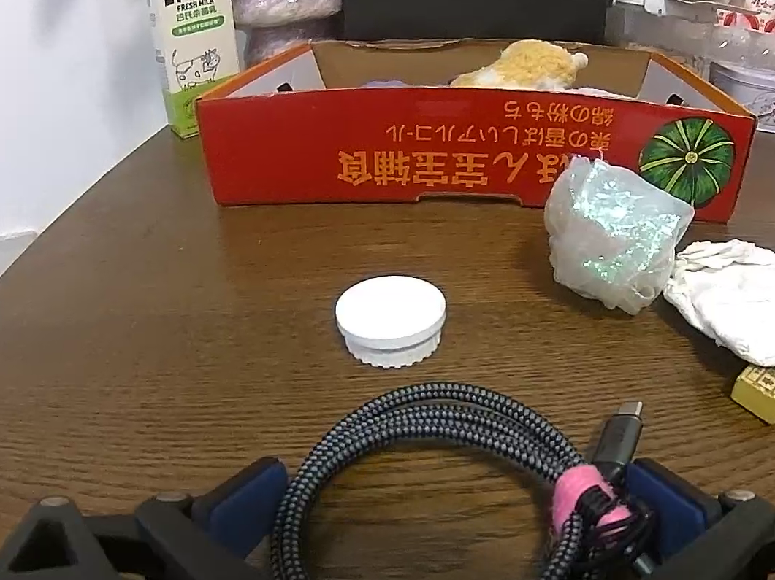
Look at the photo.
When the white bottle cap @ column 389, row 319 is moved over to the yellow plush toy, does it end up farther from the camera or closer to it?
Farther
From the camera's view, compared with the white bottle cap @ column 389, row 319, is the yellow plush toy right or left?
Right
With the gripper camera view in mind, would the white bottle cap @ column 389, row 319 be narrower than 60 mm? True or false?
True
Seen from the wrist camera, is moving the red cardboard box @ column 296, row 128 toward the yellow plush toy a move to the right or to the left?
Right
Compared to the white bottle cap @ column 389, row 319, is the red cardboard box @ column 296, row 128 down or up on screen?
Up
